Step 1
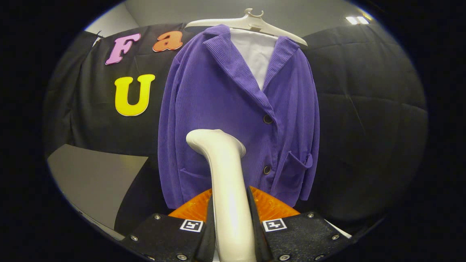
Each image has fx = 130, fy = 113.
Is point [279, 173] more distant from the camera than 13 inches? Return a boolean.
False
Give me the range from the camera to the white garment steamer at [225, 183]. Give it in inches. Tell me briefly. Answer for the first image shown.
Roughly 4.5 inches from the viewpoint.
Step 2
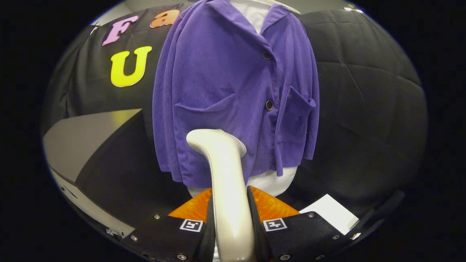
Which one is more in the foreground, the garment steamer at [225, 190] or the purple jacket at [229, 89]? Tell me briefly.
The garment steamer, it seems.
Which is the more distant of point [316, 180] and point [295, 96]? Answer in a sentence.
That would be point [316, 180].
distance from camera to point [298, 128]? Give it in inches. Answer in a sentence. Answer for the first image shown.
The camera is 10.8 inches from point [298, 128].
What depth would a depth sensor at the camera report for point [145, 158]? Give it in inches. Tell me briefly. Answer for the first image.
Roughly 12.3 inches from the viewpoint.
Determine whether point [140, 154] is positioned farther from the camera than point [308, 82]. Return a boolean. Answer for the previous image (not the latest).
True
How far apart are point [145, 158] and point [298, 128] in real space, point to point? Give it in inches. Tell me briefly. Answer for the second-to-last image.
About 16.3 inches.
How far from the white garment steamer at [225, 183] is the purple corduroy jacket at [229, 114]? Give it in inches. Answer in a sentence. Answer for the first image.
I get 6.3 inches.
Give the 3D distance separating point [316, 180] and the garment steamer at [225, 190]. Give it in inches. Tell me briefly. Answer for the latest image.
~31.2 inches
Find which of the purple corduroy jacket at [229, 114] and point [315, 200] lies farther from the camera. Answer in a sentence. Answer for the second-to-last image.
I'd go with point [315, 200].
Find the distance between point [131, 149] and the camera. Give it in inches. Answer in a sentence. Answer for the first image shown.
It's 26.1 inches away.
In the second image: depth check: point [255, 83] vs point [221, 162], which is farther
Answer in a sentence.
It's point [255, 83].
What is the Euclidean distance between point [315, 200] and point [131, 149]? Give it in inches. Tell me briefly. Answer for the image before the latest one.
47.5 inches
